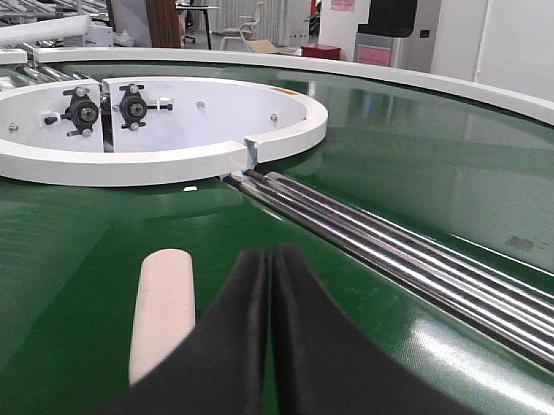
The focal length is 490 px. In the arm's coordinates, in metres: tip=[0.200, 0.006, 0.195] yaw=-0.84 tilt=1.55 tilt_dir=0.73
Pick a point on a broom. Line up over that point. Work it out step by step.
Broom: at (162, 315)
Going straight down, the gripper lands: below the picture
Gap right in the picture: about -0.057 m
Gap up in the picture: about 0.152 m
Picture right, in the arm's axes = (cos(yaw), sin(yaw)) = (cos(-0.84), sin(-0.84)) = (0.667, -0.745)
Picture up, in the arm's axes = (-sin(yaw), cos(yaw)) = (0.745, 0.667)
Move = gap right * picture right + gap up * picture up = -0.057 * (0.667, -0.745) + 0.152 * (0.745, 0.667) = (0.075, 0.144) m
Target = tip + move = (0.200, 0.006) + (0.075, 0.144) = (0.275, 0.150) m
Length of the move = sqrt(0.075^2 + 0.144^2) = 0.162 m
Lined up before the move (within 0.02 m)? 0.162 >= 0.02, so no
